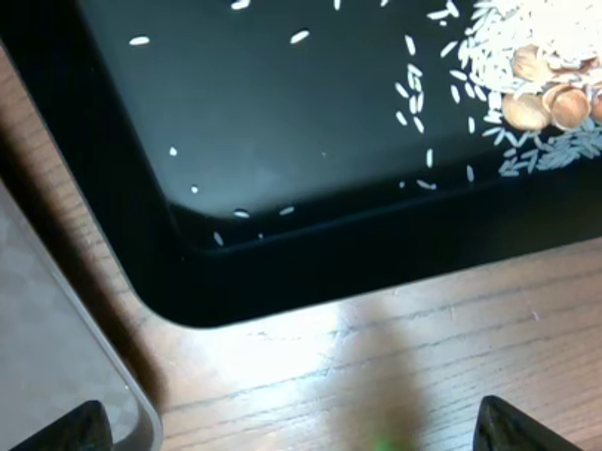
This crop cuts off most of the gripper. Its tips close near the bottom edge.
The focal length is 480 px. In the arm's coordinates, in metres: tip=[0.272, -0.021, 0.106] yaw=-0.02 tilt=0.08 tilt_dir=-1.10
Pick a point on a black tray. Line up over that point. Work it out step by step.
Black tray: at (273, 110)
Where the gripper would land: (274, 211)
Error right in the picture ≈ 0.000 m
Error up in the picture ≈ 0.041 m
Picture right, in the arm's axes = (cos(yaw), sin(yaw)) = (cos(-0.02), sin(-0.02)) = (1.000, -0.020)
Picture up, in the arm's axes = (-sin(yaw), cos(yaw)) = (0.020, 1.000)
Move = error right × picture right + error up × picture up = 0.000 × (1.000, -0.020) + 0.041 × (0.020, 1.000) = (0.001, 0.041) m
Target = tip + move = (0.272, -0.021) + (0.001, 0.041) = (0.273, 0.020) m
Length of the move = √(0.001² + 0.041²) = 0.041 m
Lined up before moving (within 0.02 m)? 0.041 ≥ 0.02, so no
